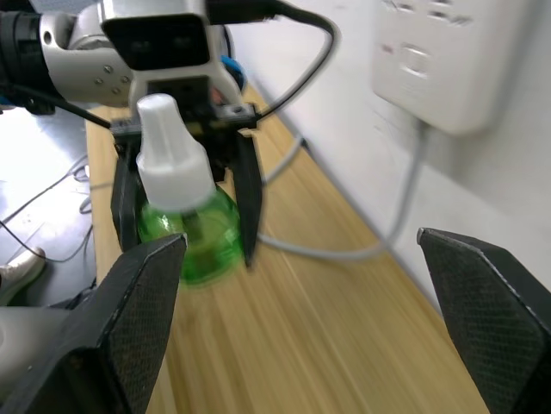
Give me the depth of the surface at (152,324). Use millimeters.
Depth: 76 mm.
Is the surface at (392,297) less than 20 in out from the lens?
yes
